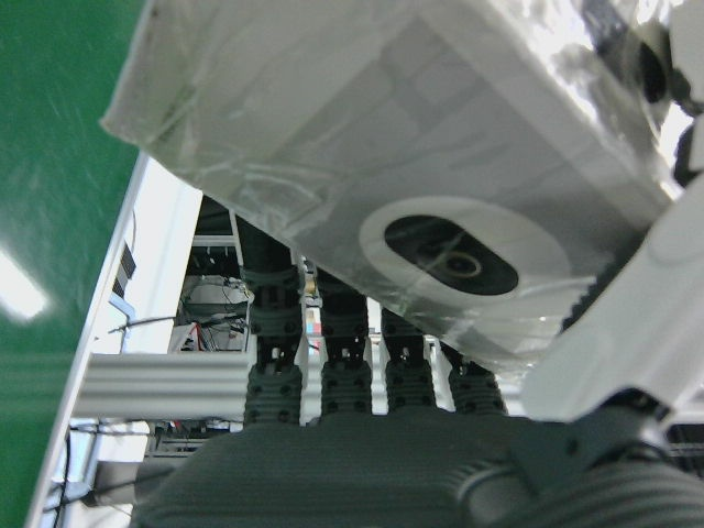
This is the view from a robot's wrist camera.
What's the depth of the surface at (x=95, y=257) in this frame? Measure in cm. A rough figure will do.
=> ~40 centimetres
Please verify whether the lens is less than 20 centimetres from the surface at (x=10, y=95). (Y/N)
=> N
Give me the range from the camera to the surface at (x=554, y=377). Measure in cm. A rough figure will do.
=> ~7 centimetres
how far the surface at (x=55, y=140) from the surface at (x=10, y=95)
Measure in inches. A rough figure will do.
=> ~2 inches
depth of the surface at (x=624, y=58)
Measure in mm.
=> ~80 millimetres
